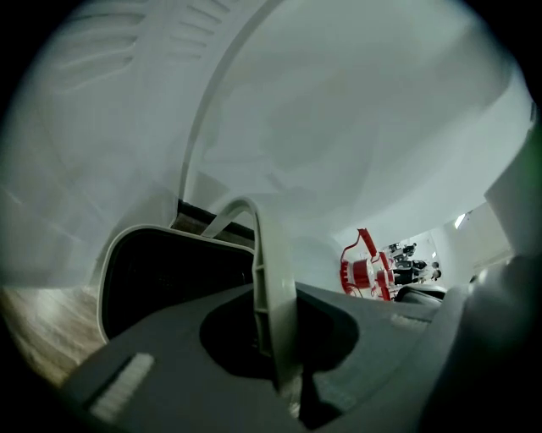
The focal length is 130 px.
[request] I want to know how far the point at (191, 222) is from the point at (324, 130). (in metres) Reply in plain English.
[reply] That's roughly 0.502 m.
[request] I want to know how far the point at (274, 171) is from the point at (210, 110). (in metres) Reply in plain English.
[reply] That's roughly 0.173 m.
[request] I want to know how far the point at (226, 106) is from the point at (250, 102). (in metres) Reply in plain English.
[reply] That's roughly 0.040 m.
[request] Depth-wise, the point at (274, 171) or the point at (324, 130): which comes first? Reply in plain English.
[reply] The point at (324, 130) is the nearer one.
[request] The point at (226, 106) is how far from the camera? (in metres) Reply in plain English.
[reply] The depth is 0.161 m.
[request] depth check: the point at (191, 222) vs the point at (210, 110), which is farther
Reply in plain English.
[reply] The point at (191, 222) sits farther back.
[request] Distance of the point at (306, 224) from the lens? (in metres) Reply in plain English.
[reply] Roughly 0.461 m.
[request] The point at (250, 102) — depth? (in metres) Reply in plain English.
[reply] Somewhere near 0.157 m.
